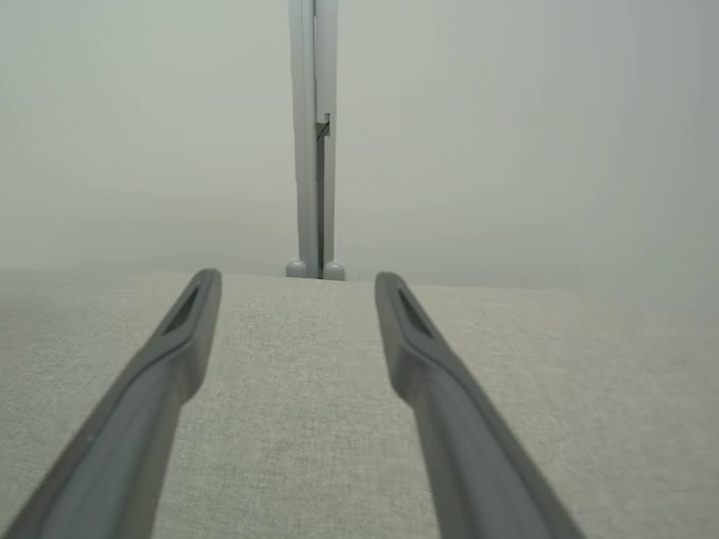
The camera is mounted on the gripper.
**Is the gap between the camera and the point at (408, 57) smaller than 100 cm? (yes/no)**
yes

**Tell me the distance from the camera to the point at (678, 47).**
roughly 55.7 cm

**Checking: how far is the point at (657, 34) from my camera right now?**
roughly 55.1 cm

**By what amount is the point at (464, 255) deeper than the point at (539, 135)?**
roughly 9.3 cm

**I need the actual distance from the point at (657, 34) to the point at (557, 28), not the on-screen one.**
roughly 13.1 cm

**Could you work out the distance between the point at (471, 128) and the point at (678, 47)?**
roughly 27.8 cm

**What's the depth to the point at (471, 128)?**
roughly 61.3 cm

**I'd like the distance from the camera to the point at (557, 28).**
roughly 55.1 cm

